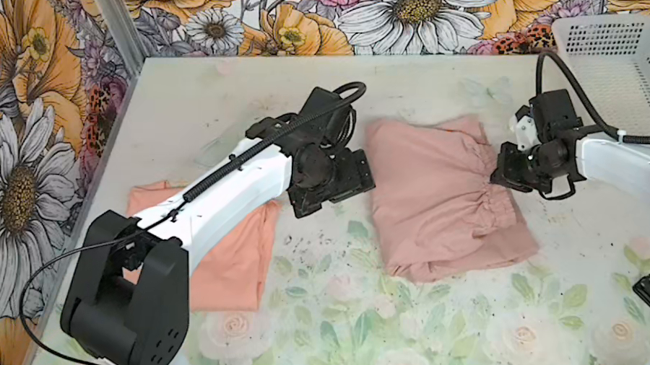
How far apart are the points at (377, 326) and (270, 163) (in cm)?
40.0
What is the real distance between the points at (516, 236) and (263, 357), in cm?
45.5
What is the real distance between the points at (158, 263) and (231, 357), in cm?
45.8
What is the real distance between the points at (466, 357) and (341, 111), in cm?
42.9
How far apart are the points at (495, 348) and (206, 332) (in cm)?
44.9
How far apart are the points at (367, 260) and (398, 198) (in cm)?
12.0
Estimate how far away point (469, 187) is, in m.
0.995
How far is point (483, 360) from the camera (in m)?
0.830
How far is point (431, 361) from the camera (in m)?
0.830
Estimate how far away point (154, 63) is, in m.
1.245
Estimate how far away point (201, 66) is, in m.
1.240
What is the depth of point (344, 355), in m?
0.835
